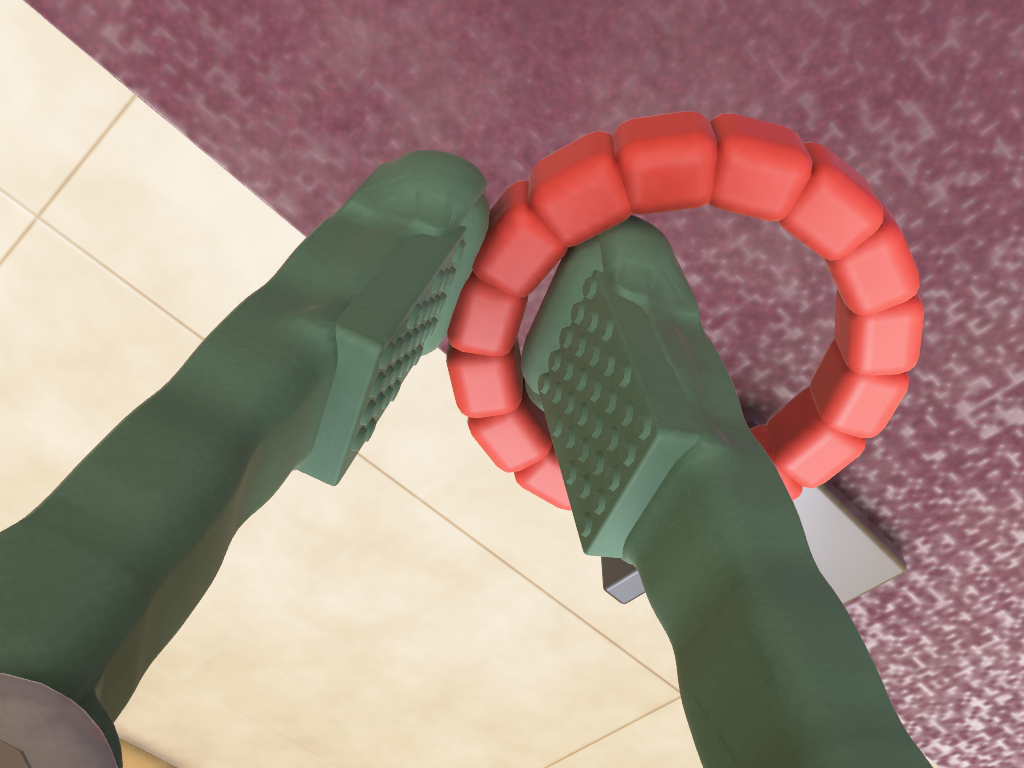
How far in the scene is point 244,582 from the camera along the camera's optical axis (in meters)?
1.448

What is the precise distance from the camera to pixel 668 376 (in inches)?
4.29

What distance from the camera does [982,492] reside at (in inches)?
13.92

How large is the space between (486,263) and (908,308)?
5.6 centimetres

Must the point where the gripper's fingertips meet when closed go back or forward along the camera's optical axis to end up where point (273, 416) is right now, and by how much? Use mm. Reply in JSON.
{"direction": "back", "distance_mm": 47}

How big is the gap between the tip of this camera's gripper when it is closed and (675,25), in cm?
15.5

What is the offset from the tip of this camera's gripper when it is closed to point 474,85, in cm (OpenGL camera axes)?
(-1.0, 6.9, -13.5)

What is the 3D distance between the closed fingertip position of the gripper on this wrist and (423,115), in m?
0.155

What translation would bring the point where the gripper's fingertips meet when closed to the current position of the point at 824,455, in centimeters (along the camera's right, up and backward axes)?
(4.7, -2.7, -0.5)

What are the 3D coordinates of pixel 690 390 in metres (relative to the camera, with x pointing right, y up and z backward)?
(0.021, -0.001, -0.109)

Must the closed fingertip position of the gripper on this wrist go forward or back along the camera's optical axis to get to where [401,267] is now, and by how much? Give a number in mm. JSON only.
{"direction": "back", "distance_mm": 28}

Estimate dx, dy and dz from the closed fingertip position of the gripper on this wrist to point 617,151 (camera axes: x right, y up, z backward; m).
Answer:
(0.014, 0.013, 0.018)

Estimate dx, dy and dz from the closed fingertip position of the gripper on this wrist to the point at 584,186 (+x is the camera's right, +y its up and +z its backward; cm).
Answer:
(1.0, 0.8, 1.8)

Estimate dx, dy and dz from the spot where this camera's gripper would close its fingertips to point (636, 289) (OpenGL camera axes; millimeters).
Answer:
(16, -4, 16)

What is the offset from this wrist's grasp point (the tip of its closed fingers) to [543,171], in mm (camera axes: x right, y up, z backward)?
(5, 11, 14)

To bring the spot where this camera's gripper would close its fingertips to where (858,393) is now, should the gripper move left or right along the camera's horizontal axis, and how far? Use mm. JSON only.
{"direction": "right", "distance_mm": 49}

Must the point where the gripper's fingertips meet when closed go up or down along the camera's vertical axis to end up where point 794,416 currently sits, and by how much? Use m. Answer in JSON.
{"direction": "down", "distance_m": 0.021}

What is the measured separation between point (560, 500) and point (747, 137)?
0.062 m

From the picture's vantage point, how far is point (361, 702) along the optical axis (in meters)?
1.615

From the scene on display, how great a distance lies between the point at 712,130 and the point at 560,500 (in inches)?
2.37
